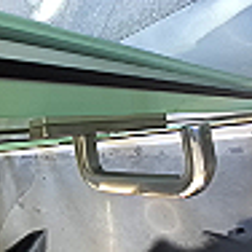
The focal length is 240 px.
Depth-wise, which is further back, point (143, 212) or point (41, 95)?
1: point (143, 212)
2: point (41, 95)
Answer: 1
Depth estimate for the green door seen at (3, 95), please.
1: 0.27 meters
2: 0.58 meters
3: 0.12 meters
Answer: 3
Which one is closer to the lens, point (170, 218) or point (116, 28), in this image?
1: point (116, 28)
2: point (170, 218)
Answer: 2
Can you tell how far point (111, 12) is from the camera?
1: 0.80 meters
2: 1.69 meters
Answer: 2
